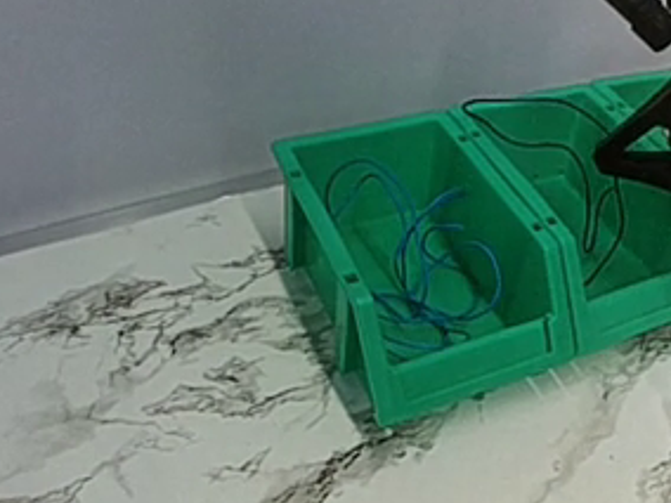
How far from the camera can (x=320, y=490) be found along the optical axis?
1.316 feet

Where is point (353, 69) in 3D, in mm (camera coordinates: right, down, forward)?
(14, -135, 583)

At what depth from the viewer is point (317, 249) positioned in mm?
455

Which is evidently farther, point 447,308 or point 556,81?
point 556,81

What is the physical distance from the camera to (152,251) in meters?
0.525

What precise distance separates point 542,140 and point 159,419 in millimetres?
328

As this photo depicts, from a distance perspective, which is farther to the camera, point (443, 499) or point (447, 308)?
point (447, 308)

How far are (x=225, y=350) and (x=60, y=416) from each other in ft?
0.343

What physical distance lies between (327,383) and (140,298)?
0.434ft

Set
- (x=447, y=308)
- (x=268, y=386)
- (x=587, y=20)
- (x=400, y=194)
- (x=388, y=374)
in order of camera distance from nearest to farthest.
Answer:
(x=388, y=374), (x=268, y=386), (x=447, y=308), (x=400, y=194), (x=587, y=20)

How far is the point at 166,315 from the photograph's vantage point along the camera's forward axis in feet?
1.584

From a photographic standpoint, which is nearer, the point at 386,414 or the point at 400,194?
the point at 386,414

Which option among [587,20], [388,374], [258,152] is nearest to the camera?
[388,374]

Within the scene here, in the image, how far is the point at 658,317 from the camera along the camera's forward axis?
17.79 inches

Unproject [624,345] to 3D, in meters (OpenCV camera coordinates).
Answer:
(0.181, 0.061, 0.478)

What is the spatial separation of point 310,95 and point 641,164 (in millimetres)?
249

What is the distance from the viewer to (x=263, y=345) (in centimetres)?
46.9

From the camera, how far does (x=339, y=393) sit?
1.470 feet

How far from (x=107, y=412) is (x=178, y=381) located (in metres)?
0.045

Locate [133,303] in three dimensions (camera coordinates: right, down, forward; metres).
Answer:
(-0.126, 0.033, 0.490)

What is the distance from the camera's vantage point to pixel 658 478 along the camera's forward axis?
1.336 ft

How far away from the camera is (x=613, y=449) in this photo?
42.1 cm

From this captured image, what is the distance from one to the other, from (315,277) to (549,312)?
0.147 m
